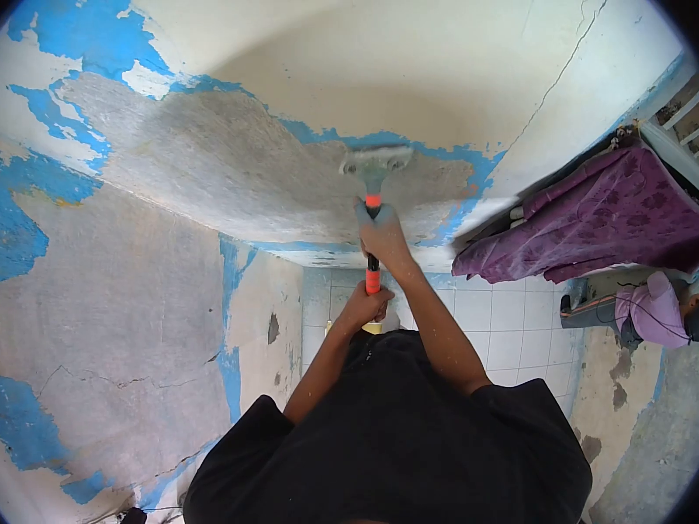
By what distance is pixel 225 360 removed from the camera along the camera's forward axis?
91.3cm

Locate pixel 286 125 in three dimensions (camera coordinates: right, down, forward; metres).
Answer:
(-0.077, -0.174, 0.301)

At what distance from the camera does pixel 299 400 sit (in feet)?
1.370

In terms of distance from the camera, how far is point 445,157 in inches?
14.02

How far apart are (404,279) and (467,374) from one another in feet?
0.610

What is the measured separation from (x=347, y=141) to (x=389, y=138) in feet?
0.185

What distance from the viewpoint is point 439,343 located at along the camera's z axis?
14.91 inches

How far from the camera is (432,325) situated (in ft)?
1.246

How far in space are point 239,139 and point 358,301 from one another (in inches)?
13.14

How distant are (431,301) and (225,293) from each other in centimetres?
82.7

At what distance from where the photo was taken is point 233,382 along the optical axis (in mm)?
950

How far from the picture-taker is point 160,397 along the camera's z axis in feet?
1.792

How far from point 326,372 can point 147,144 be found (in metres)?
0.484

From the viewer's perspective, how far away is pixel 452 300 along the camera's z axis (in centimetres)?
185.4

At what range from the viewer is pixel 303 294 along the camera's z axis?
1913 mm

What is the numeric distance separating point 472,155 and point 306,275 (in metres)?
1.629

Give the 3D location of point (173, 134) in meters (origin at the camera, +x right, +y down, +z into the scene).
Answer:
(-0.245, -0.185, 0.288)

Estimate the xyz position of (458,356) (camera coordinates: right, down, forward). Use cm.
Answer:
(17.1, 14.5, 37.7)
